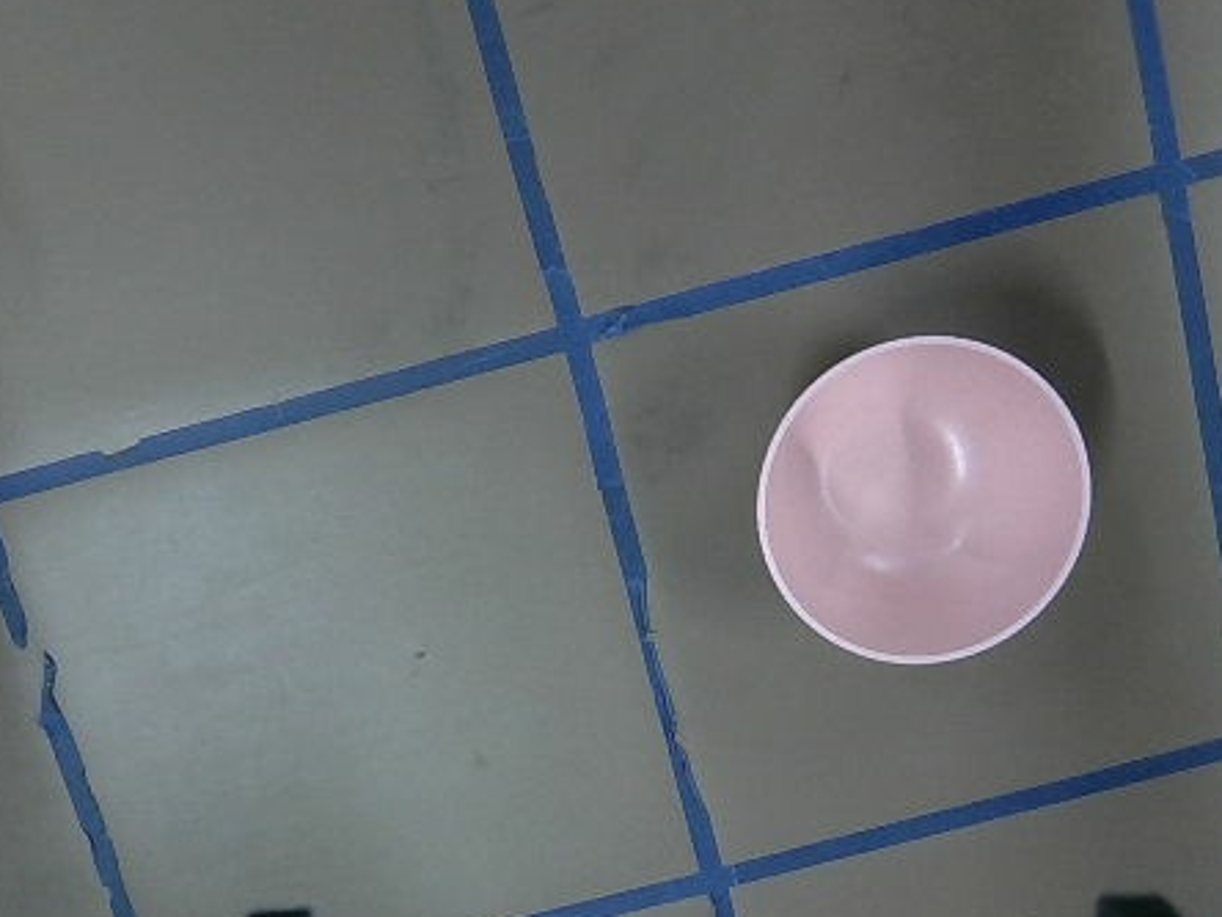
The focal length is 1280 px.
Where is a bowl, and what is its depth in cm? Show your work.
Location: (923, 494)
Opposite edges: (758, 499), (1088, 499)
Apparent span = 1088 − 758 = 330 px
Real span ≈ 11.8 cm
Depth = focal length × real span ÷ apparent span = 1280 × 11.8 ÷ 330 = 45.8 cm
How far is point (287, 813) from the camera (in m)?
0.533
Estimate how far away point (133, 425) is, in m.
0.499
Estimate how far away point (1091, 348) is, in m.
0.504
